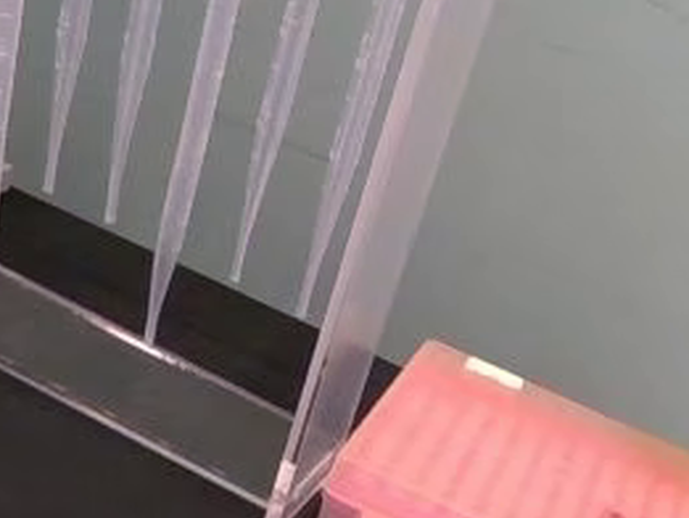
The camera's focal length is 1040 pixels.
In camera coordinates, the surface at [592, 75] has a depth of 65.7 centimeters.
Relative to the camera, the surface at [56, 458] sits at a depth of 32.2 centimeters.
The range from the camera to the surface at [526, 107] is 68.0 centimeters.
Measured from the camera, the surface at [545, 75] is 66.8 centimeters away.
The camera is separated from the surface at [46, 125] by 82.4 centimeters.
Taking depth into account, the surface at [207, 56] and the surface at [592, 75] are 40.8 centimeters apart.
